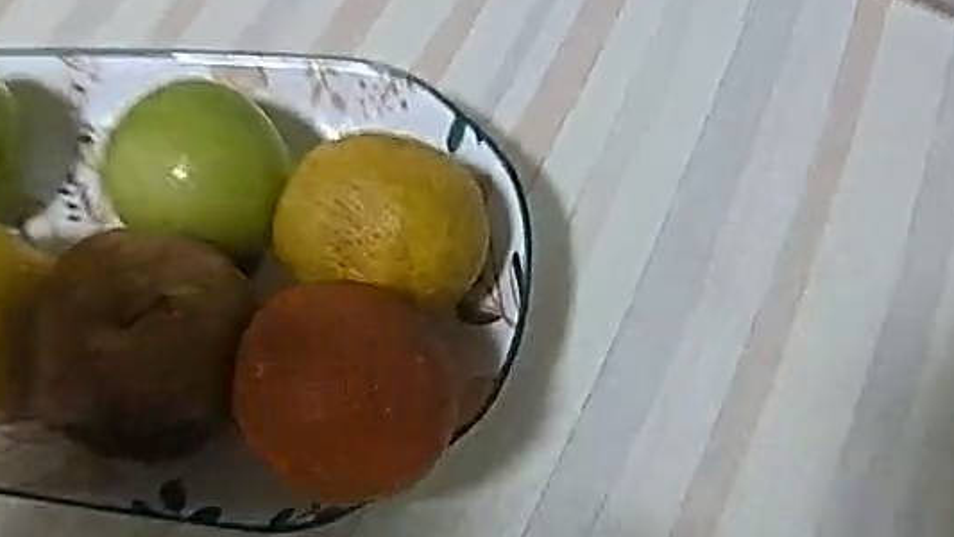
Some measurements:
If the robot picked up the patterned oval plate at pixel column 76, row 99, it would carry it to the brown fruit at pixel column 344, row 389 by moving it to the right in the frame.
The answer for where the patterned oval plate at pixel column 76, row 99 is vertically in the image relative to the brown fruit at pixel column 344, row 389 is up.
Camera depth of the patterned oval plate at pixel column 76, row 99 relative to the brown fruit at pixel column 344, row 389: farther.
